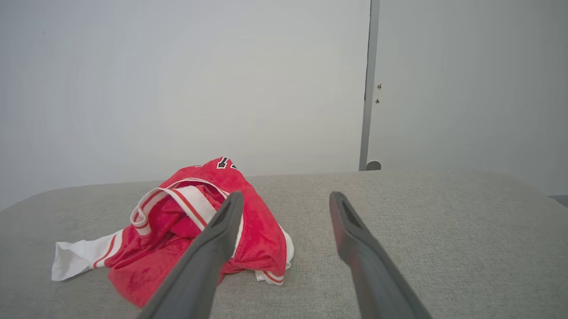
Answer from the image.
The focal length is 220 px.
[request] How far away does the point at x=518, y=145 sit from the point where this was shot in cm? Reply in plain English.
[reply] The camera is 58.2cm from the point at x=518, y=145.
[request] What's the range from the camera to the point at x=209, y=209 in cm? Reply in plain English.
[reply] Roughly 21.2cm from the viewpoint.
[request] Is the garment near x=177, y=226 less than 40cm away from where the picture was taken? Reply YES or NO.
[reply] YES
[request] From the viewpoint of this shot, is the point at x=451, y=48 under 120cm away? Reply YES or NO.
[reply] YES
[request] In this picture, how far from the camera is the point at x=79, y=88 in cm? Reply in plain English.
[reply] Looks like 56.3cm.
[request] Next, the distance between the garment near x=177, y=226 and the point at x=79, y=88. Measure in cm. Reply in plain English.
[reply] 59.1cm or so.
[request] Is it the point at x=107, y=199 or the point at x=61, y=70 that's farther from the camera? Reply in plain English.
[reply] The point at x=61, y=70 is the more distant one.
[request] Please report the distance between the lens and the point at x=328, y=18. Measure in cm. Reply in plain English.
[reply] Looks like 46.4cm.
